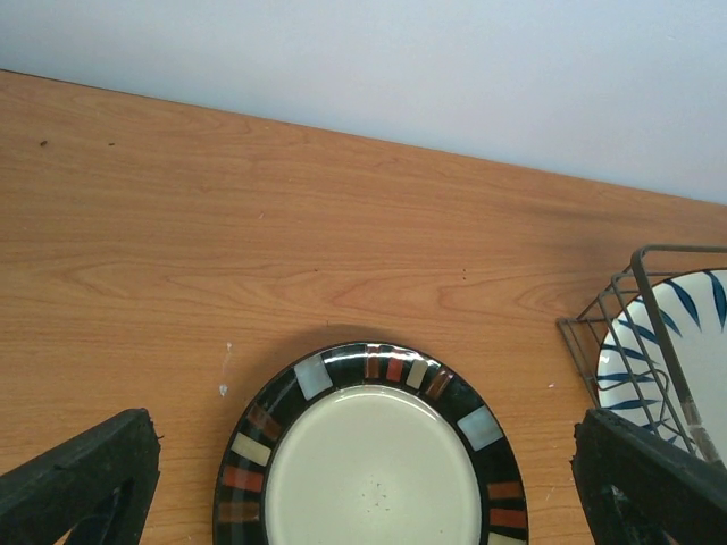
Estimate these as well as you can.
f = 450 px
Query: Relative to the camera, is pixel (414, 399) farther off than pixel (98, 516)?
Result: Yep.
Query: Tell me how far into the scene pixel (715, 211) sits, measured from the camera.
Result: 27.1 inches.
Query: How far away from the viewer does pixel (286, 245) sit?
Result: 15.8 inches.
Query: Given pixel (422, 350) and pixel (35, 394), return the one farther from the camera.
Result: Pixel (422, 350).
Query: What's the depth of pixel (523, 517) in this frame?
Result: 12.7 inches.
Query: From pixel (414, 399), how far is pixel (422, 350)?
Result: 2.1 inches.
